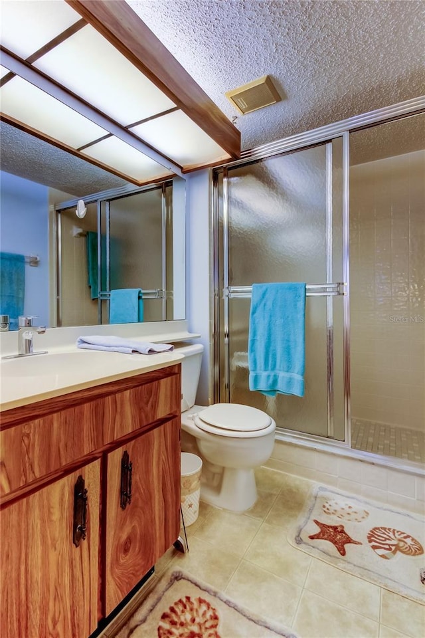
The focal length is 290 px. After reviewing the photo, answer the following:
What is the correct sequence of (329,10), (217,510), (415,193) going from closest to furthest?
(329,10)
(217,510)
(415,193)

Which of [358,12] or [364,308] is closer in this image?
[358,12]

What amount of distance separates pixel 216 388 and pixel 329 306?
3.01 feet

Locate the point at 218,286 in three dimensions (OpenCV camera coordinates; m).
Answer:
(0.04, -0.23, 2.05)

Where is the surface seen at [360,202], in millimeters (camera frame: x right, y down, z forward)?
(1158, -909, 2301)

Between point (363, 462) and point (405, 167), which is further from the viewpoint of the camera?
point (405, 167)

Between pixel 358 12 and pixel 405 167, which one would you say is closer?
pixel 358 12

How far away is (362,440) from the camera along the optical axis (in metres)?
1.90

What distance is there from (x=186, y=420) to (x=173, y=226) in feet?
4.12

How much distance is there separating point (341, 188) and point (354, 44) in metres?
0.63

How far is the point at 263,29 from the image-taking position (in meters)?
1.13

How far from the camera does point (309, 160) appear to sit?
5.75 feet

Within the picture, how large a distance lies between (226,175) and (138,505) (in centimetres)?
194

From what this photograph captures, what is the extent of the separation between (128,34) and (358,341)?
2.31 m

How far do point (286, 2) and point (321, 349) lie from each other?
1.52 metres

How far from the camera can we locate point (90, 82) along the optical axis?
125 centimetres

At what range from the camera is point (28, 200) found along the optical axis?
4.00 ft

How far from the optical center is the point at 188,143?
5.62 ft

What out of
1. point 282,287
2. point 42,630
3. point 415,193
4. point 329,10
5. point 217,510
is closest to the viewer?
point 42,630

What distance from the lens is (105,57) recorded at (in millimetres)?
1130

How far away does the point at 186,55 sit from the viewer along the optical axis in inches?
49.4

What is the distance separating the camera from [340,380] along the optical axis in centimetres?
170

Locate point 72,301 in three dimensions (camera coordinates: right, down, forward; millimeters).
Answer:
(-664, -83, 1394)
